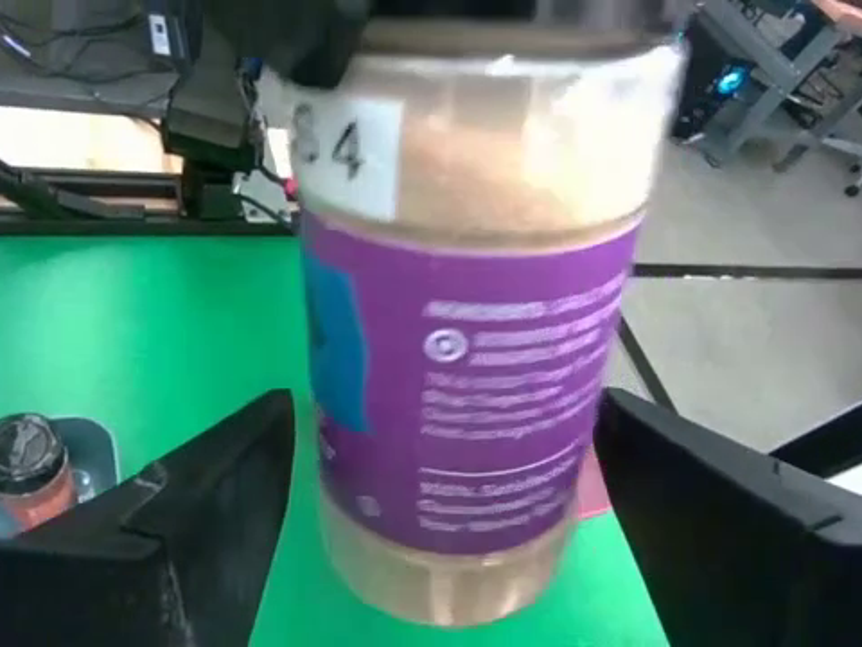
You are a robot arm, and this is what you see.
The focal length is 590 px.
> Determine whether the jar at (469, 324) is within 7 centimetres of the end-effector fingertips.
Yep.
